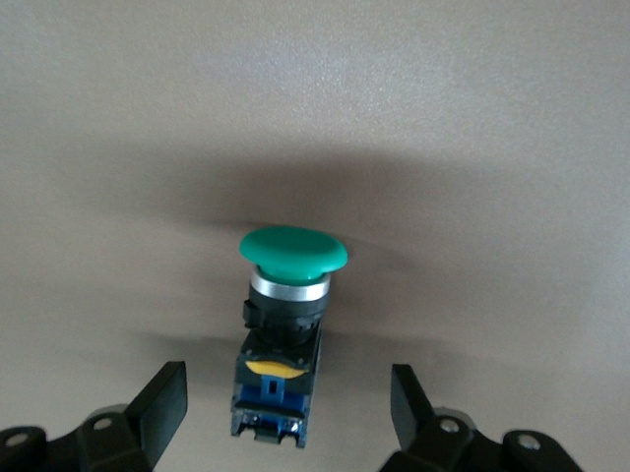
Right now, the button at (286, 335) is 1.5 inches from the gripper tips.
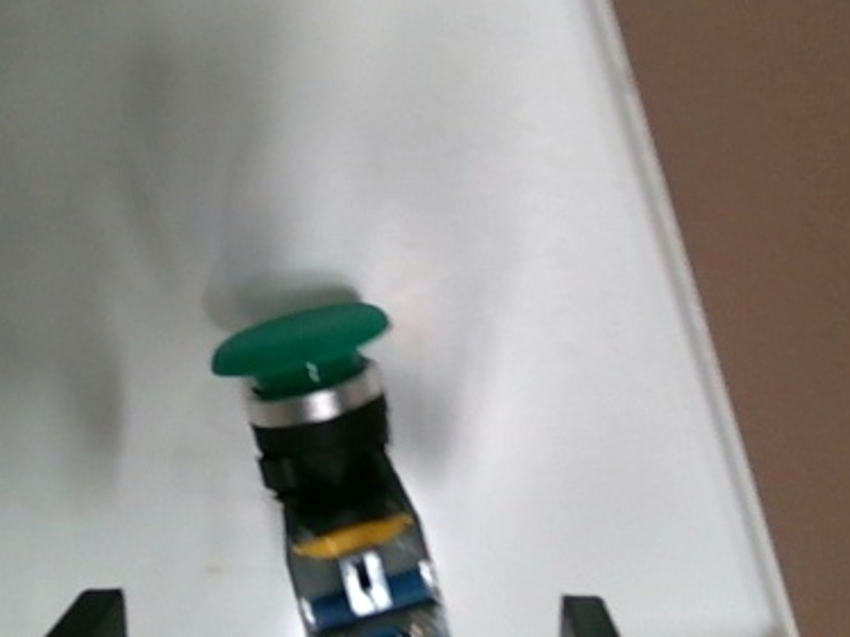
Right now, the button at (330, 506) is 1.7 inches from the gripper tips.
